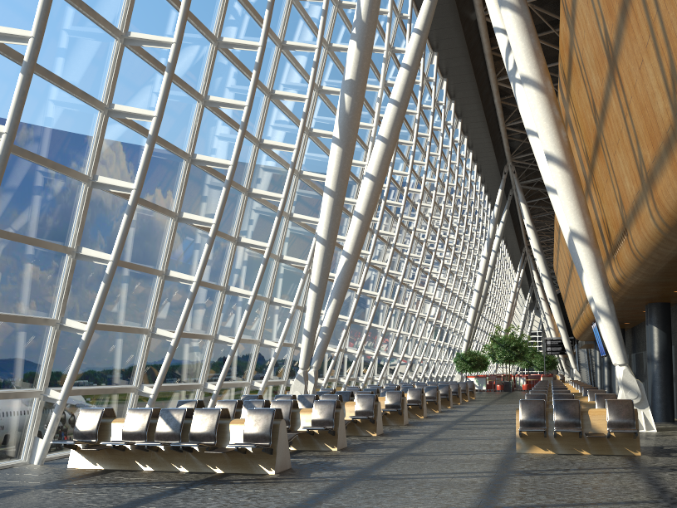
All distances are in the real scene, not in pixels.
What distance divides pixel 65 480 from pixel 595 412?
8141mm

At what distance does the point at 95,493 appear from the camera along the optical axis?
8109 millimetres

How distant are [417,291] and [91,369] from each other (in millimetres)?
26113

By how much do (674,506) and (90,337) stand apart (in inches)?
321

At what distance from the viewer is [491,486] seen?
27.5ft

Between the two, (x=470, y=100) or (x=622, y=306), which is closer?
(x=622, y=306)

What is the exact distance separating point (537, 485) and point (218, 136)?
955cm

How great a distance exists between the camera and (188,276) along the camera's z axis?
13.6m

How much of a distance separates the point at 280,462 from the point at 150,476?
1.73 m

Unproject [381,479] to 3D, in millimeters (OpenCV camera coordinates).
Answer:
(546, 2835, 8993)

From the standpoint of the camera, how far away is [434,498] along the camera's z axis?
7.58 meters

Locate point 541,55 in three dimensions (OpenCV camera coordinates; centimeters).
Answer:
(422, -411, 1588)

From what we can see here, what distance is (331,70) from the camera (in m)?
20.2

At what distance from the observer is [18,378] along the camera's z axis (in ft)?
34.6

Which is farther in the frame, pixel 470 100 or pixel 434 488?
pixel 470 100

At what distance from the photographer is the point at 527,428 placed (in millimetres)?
11344

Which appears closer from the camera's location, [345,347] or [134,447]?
[134,447]

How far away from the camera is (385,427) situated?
1740cm

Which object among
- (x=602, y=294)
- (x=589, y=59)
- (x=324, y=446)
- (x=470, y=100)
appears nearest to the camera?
(x=589, y=59)

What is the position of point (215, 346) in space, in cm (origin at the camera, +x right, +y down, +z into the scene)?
(-280, 211, 1654)

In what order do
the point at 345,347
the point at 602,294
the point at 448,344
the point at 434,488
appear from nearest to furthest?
1. the point at 434,488
2. the point at 602,294
3. the point at 345,347
4. the point at 448,344

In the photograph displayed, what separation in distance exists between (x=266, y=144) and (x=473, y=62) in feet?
57.3

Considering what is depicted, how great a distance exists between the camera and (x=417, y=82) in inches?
1074
